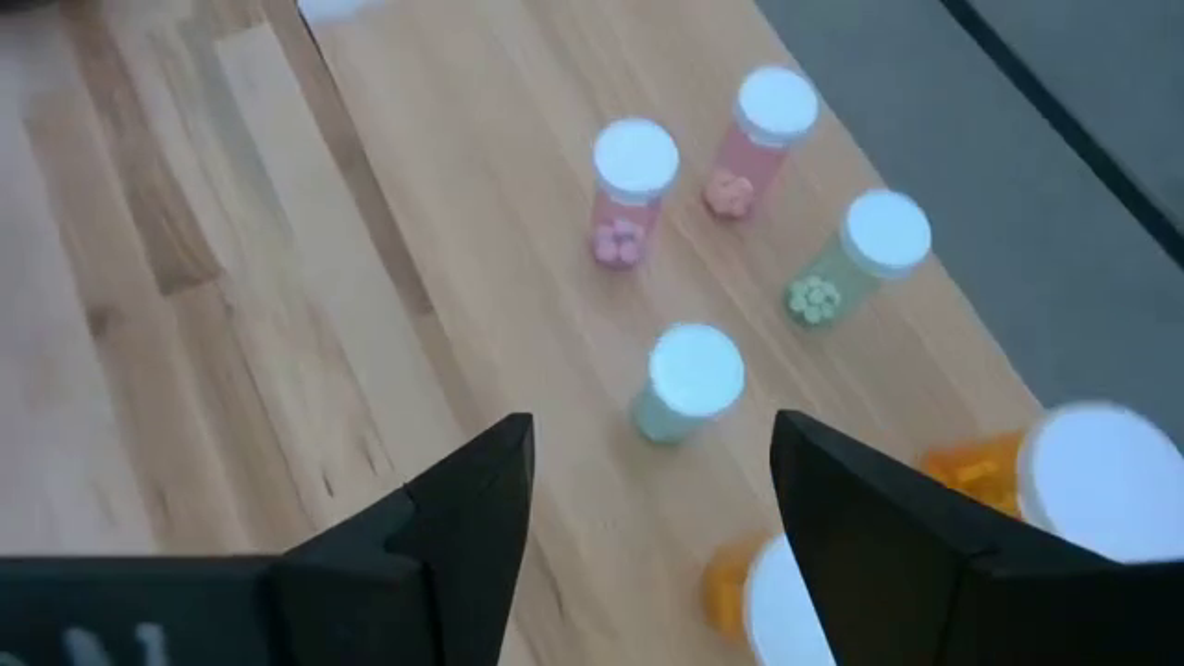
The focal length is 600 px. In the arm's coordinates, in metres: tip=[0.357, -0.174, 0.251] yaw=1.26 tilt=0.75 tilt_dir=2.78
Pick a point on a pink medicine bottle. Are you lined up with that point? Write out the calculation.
Pink medicine bottle: at (635, 150)
Where the gripper would land if lowered vertically: (616, 508)
Offset right in the picture ≈ 0.002 m
Offset up in the picture ≈ 0.099 m
Picture right, in the arm's axes = (cos(yaw), sin(yaw)) = (cos(1.26), sin(1.26)) = (0.306, 0.952)
Picture up, in the arm's axes = (-sin(yaw), cos(yaw)) = (-0.952, 0.306)
Move = offset right · picture right + offset up · picture up = 0.002 · (0.306, 0.952) + 0.099 · (-0.952, 0.306) = (-0.094, 0.032) m
Goal = tip + move = (0.357, -0.174) + (-0.094, 0.032) = (0.263, -0.142) m
Length of the move = √((-0.094)² + 0.032²) = 0.099 m
Lined up (within 0.02 m)? 0.099 ≥ 0.02, so no
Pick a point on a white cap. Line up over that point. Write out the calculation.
White cap: at (885, 224)
Where the gripper would land if lowered vertically: (616, 508)
Offset right in the picture ≈ 0.079 m
Offset up in the picture ≈ 0.078 m
Picture right, in the arm's axes = (cos(yaw), sin(yaw)) = (cos(1.26), sin(1.26)) = (0.306, 0.952)
Picture up, in the arm's axes = (-sin(yaw), cos(yaw)) = (-0.952, 0.306)
Move = offset right · picture right + offset up · picture up = 0.079 · (0.306, 0.952) + 0.078 · (-0.952, 0.306) = (-0.050, 0.099) m
Goal = tip + move = (0.357, -0.174) + (-0.050, 0.099) = (0.307, -0.075) m
Length of the move = √((-0.050)² + 0.099²) = 0.111 m
Lined up to begin with (within 0.02 m)? 0.111 ≥ 0.02, so no
